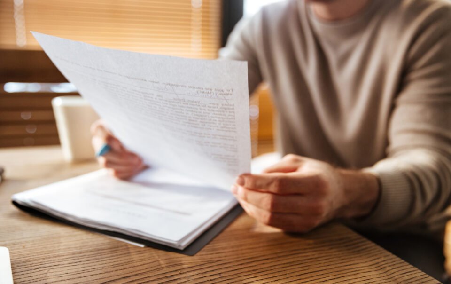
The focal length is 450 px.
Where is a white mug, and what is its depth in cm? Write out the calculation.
Pixel: (74, 126)
Endpoints: (69, 95), (80, 160)
Size in the image = √((80 − 69)² + (160 − 95)²) = 66 px
Real size ≈ 10.9 cm
Depth = focal length × real size / size in the image = 450 × 10.9 / 66 = 74.3 cm
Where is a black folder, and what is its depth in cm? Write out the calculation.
Pixel: (187, 250)
Endpoints: (12, 201), (221, 231)
Size in the image = √((221 − 12)² + (231 − 201)²) = 211 px
Real size ≈ 22.9 cm
Depth = focal length × real size / size in the image = 450 × 22.9 / 211 = 48.8 cm
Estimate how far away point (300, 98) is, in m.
0.930
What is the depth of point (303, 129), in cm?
93.5
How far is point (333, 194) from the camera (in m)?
0.507
